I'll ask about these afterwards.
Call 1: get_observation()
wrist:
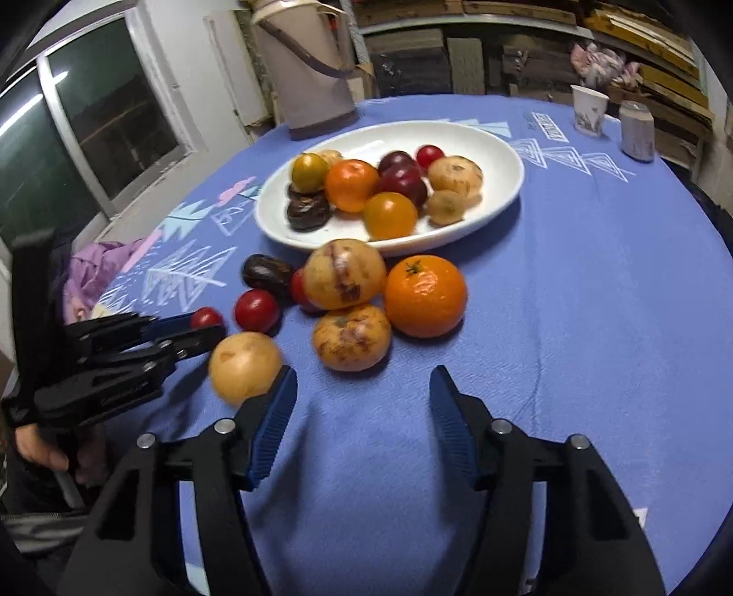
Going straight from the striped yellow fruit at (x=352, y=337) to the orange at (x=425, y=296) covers 4.0 cm.
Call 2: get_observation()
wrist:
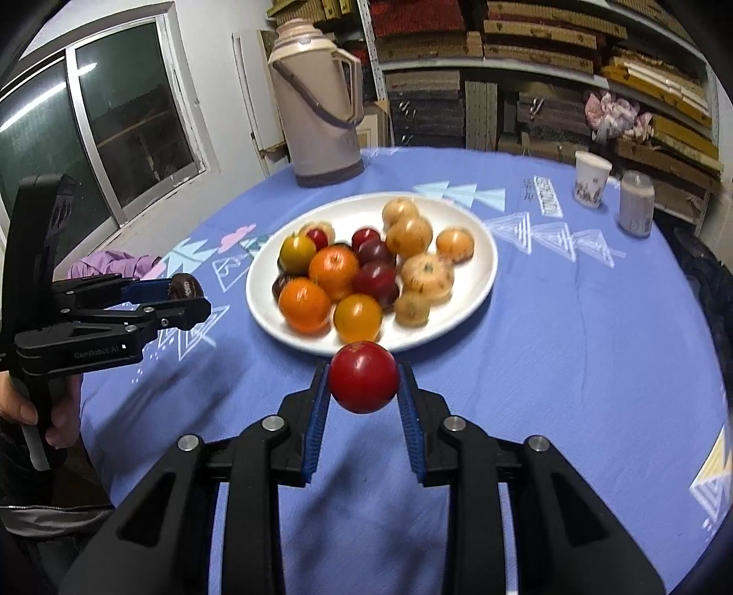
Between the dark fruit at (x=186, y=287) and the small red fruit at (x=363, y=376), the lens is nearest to the small red fruit.
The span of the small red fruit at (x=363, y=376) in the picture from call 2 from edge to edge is 2.8 cm.
